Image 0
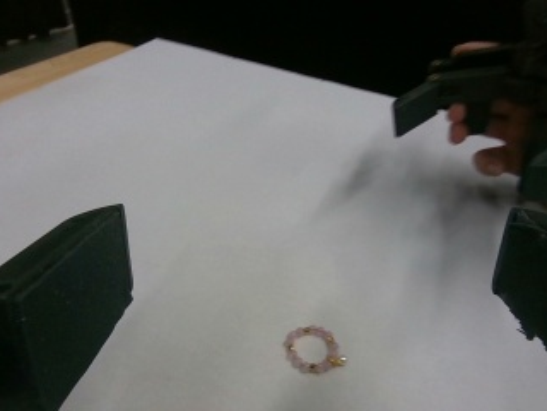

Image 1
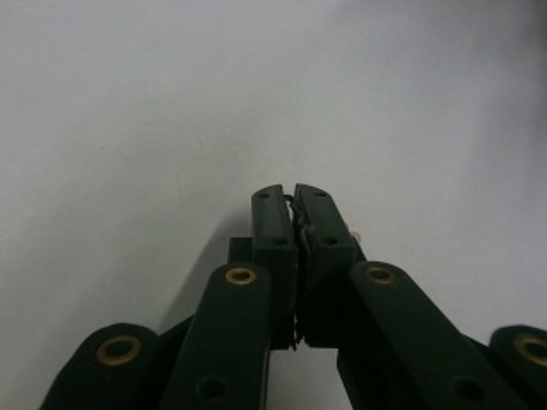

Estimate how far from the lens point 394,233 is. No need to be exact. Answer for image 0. Roughly 27 cm
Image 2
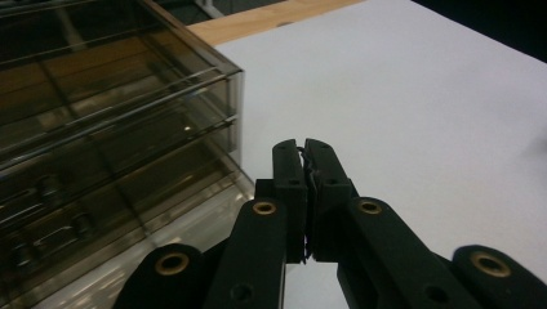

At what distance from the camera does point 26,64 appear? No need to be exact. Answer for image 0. Roughly 189 cm
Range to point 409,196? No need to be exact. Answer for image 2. Roughly 24 cm
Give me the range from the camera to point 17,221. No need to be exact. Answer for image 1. Roughly 11 cm
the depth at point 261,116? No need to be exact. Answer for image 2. Roughly 29 cm
